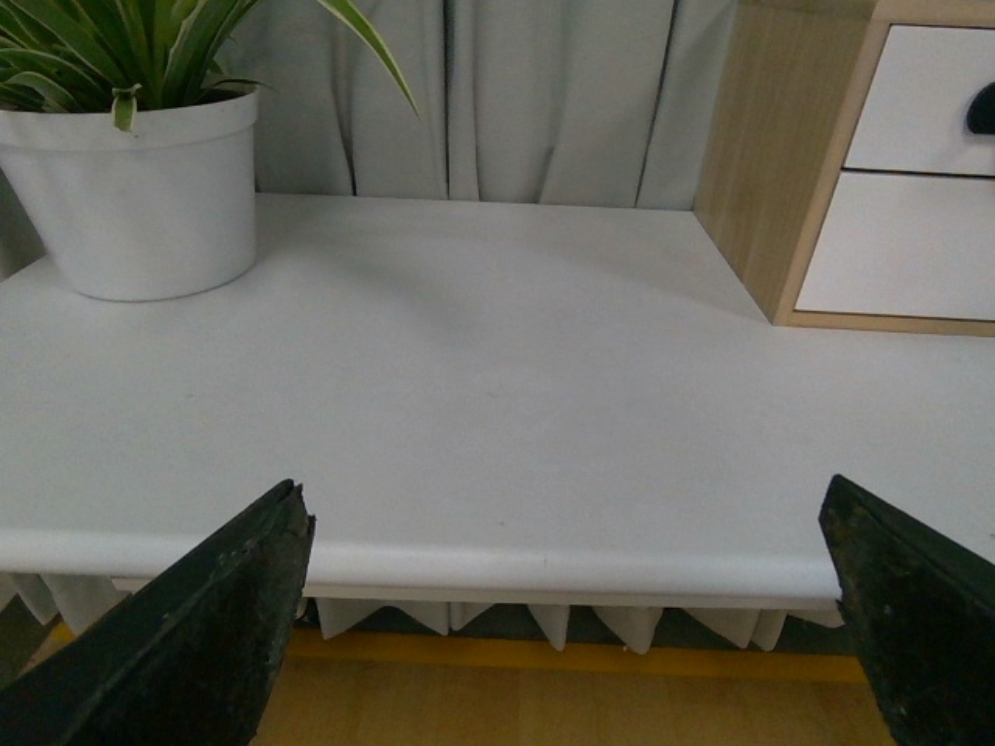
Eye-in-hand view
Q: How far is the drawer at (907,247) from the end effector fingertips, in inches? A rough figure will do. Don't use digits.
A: seventeen inches
